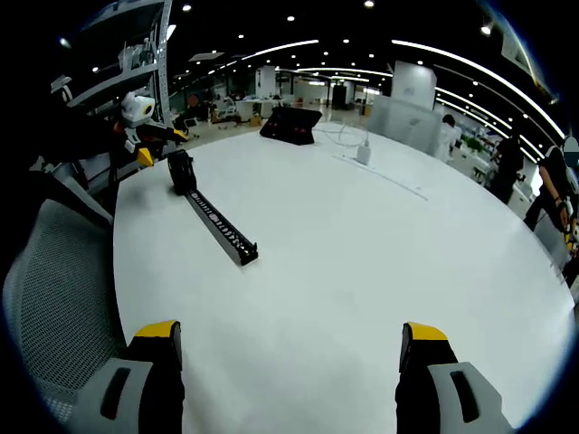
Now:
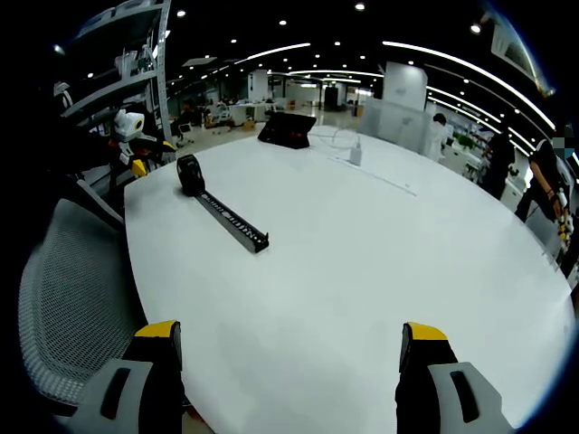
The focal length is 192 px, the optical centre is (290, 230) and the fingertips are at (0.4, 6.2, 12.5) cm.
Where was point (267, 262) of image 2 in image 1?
[256, 275]
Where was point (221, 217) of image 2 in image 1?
[208, 220]
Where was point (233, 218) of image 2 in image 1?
[221, 222]
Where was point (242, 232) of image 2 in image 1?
[229, 240]
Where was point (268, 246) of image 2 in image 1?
[257, 257]
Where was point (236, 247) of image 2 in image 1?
[222, 257]
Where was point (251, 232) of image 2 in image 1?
[239, 241]
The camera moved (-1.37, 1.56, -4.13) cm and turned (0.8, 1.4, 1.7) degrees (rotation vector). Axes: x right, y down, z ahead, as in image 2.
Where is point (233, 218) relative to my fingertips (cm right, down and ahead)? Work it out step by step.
Match in image 1: (221, 222)
Lens distortion: too large to triangulate
Depth by eye ~ 30.6 cm
Right of the camera ~ -9.4 cm
Down from the camera ~ -2.0 cm
Offset = (right, down, depth) - fingertips = (-9.4, -2.0, 30.6) - (0.4, 6.2, 12.5) = (-9.8, -8.2, 18.1) cm
Between the fingers? no
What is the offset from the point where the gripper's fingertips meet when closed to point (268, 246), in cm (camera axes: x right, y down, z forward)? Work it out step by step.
Match in image 1: (257, 257)
Lens distortion: small
Without the rotation = (257, 257) rotated by (-0.8, -1.4, -1.7) degrees = (253, 261)
Parallax in x = 253 - 268 = -15 px
Pixels from centre = 253 - 290 = -37 px
Depth = (focal length * move right - pixels from centre * move ahead) / parallax = (192 * (-1.37) - (-37) * (-4.13)) / (-15) = (-263.04 - 152.81) / (-15) = -415.85 / (-15) = 27.7 cm
Right of the camera = (x - centre x) * depth / focal length = (268 - 290) * 27.7 / 192 = -3.2 cm
Down from the camera = (y - centre y) * depth / focal length = (246 - 230) * 27.7 / 192 = 2.3 cm
Offset = (right, down, depth) - fingertips = (-3.2, 2.3, 27.7) - (0.4, 6.2, 12.5) = (-3.6, -3.9, 15.2) cm
Between the fingers? no
